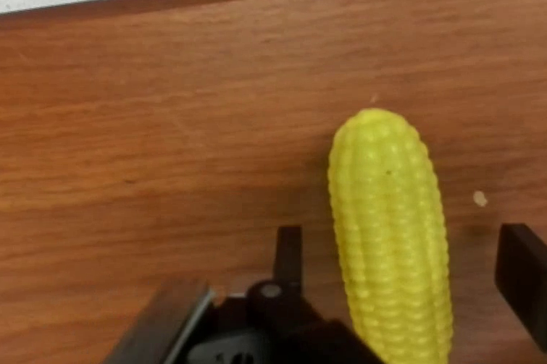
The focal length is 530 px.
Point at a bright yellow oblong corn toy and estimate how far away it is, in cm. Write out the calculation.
Position in the image: (392, 227)
Opposite edges: (337, 250), (446, 233)
Apparent size = √((446 - 337)² + (250 - 233)²) = 110 px
Actual size ≈ 3.6 cm
Distance from the camera = focal length × actual size / apparent size = 530 × 3.6 / 110 = 17.3 cm
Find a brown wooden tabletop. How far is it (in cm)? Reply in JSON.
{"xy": [138, 118], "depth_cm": 18.5}
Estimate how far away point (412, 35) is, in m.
0.174
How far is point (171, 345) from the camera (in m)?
0.103
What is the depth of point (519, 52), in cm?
17.4
